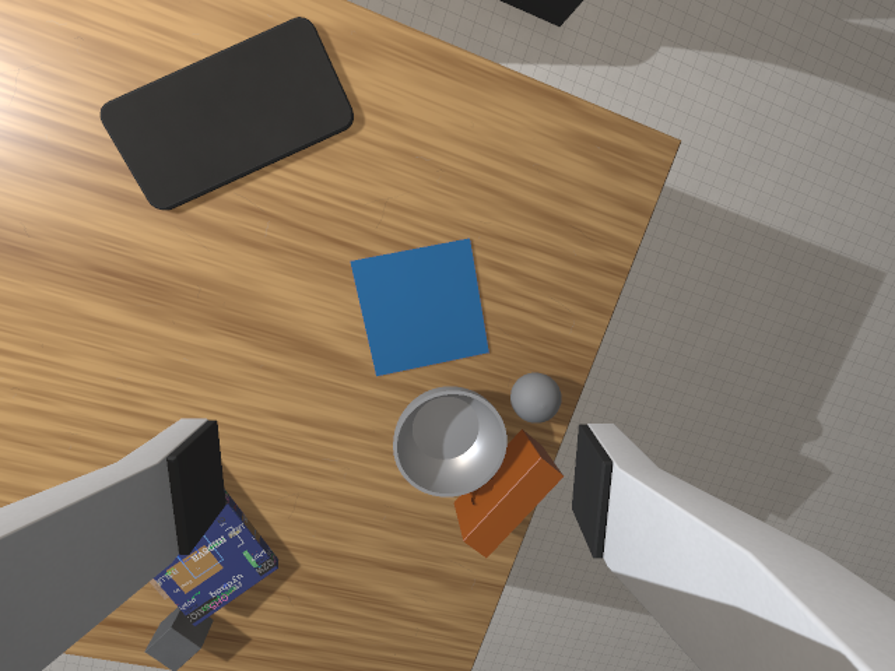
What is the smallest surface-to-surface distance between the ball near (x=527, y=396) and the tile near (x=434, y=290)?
roughly 31 millimeters
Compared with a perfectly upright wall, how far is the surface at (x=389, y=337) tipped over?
roughly 90 degrees
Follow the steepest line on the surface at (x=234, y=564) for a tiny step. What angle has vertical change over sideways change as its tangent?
roughly 13 degrees
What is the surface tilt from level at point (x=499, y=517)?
roughly 0 degrees
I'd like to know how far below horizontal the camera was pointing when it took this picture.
roughly 75 degrees
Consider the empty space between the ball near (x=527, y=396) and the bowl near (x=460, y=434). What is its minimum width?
roughly 14 millimeters
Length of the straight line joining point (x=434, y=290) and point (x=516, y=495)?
roughly 168 millimeters
